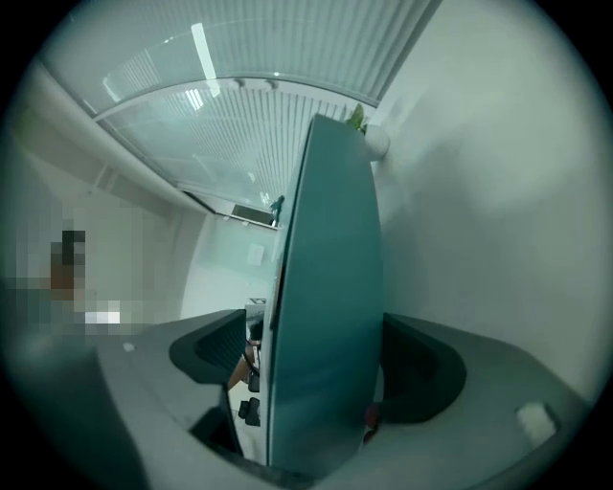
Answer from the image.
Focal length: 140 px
Could you estimate how much farther the spot at (254, 215) is from the camera than the spot at (321, 111) (feet)? Format: JSON
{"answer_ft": 7.5}
Is the spot at (213, 206) nearer than 2.8 feet to the camera or not? Format: JSON
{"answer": false}
How far is the spot at (266, 231) from where the picture was taken (feet)? Format: JSON
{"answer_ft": 6.7}
How far is the spot at (192, 264) located from the spot at (211, 292) (feet)? Format: JSON
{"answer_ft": 1.7}
Estimate the camera's range to the spot at (192, 264). I need it in feet. Format: JSON
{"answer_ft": 6.1}
Tell me the distance between the camera and the spot at (211, 292). I need it in feet. Format: JSON
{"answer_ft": 6.1}
I'm wondering how far the spot at (213, 206) is from the spot at (321, 111). I need it in feet. Format: JSON
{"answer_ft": 6.7}
Between the spot at (242, 256) and the spot at (254, 215), what's the distance (feet)? Format: JSON
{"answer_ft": 3.1}
